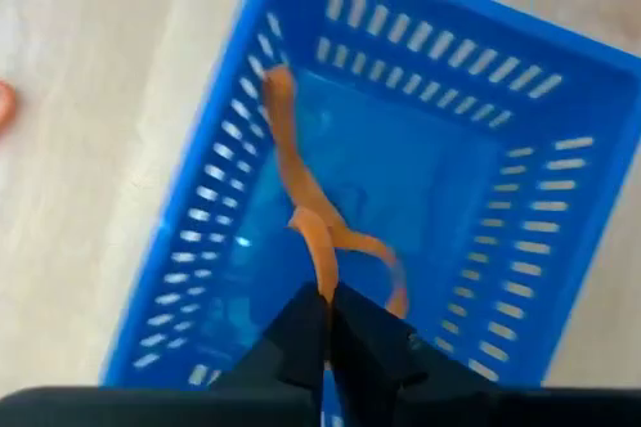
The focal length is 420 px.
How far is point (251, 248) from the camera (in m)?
0.168
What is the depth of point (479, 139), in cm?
16.5
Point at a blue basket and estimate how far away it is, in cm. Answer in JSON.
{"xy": [473, 111], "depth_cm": 15.4}
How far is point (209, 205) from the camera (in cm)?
13.0
